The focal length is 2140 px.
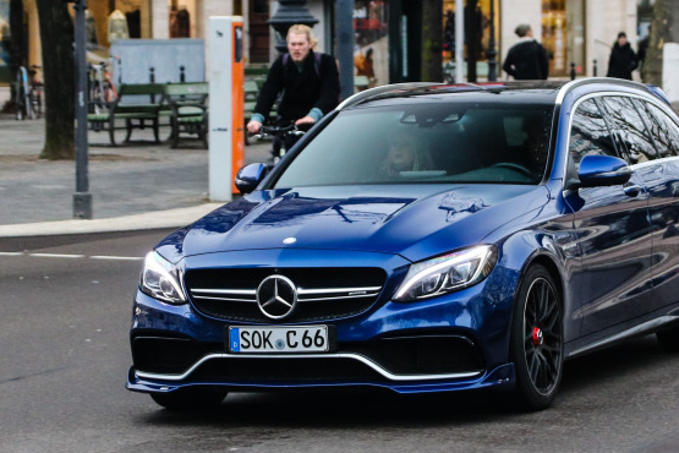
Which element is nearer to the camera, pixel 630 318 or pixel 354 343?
pixel 354 343

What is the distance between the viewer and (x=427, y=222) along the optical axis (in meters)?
9.77

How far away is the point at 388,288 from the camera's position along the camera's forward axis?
9457 millimetres

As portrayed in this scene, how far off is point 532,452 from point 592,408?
1274 mm

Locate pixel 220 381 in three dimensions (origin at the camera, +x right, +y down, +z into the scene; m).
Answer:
(-0.54, 0.70, 9.74)

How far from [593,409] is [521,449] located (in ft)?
3.91

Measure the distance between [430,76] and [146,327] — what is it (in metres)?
26.8

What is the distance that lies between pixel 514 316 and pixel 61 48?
2128cm

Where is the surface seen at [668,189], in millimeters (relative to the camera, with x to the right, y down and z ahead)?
(1809, -205, 11708)

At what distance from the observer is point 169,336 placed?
9824 mm

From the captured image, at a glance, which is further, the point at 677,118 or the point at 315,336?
the point at 677,118

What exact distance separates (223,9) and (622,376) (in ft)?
149

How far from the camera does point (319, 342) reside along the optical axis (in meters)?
9.50

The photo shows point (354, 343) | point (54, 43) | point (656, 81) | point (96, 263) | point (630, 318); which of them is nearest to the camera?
point (354, 343)

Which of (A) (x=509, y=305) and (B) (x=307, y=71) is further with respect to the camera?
(B) (x=307, y=71)

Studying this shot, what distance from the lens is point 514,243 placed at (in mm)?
9815

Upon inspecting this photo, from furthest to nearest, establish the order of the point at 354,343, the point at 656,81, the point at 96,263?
the point at 656,81 → the point at 96,263 → the point at 354,343

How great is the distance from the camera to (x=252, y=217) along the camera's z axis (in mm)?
10183

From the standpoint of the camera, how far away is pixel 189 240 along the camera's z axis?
1000cm

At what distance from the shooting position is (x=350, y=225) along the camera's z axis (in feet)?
32.1

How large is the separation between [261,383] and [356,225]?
0.84 m

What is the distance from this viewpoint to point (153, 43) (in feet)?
134

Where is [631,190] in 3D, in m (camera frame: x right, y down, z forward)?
(1.54, -0.19, 11.23)
